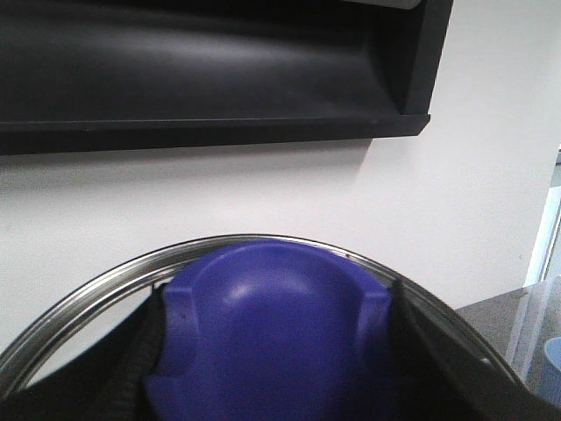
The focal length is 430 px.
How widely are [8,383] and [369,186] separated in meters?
0.45

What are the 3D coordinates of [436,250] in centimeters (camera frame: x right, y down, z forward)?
(22.9, 8.5, 64.1)

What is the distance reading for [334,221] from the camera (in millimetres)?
526

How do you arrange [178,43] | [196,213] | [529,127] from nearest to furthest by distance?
[178,43]
[196,213]
[529,127]

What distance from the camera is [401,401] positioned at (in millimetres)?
82

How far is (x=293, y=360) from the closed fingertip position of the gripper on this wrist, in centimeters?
1.5

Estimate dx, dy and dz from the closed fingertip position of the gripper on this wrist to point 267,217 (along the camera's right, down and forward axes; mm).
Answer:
(-14, -6, 359)

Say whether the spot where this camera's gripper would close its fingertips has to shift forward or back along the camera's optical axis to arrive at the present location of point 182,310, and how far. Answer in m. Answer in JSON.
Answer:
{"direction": "back", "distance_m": 0.026}

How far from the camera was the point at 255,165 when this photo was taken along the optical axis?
45.0 centimetres

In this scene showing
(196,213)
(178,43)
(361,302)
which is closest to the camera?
(361,302)

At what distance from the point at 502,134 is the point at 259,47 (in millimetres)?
422

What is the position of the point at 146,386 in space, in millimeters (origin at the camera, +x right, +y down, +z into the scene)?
(-20, 29, 66)

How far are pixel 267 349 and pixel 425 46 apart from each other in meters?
0.39

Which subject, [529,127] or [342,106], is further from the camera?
[529,127]

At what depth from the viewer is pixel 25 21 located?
297mm

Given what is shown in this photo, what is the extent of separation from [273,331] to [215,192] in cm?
33.5

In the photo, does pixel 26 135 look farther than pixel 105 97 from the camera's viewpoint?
No

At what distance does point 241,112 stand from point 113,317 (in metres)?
0.19

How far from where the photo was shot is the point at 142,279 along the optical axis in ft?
0.56

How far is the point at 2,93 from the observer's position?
281 millimetres

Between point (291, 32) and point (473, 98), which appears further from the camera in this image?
point (473, 98)

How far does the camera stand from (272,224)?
1.577ft

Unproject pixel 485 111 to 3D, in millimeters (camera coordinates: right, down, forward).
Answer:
(279, -111, 596)

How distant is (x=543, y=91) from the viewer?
25.43 inches

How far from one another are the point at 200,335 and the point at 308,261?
34 mm

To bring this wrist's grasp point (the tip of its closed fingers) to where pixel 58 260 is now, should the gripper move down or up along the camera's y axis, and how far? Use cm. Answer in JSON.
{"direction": "down", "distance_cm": 2.6}

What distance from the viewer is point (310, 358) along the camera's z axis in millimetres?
103
